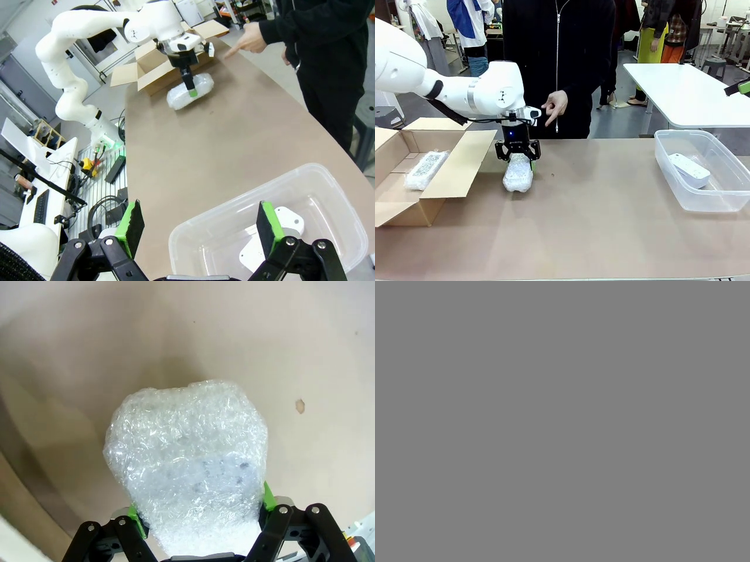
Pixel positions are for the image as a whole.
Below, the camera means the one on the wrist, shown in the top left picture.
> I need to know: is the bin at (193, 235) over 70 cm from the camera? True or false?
false
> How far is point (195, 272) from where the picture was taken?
39.2 cm
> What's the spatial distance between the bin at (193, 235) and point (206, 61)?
75.2 cm
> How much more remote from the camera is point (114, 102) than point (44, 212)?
216.7 cm
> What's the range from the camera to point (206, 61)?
90.5 cm
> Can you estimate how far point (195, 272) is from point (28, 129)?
437.2 cm
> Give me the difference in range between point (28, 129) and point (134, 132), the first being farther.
251.1 cm
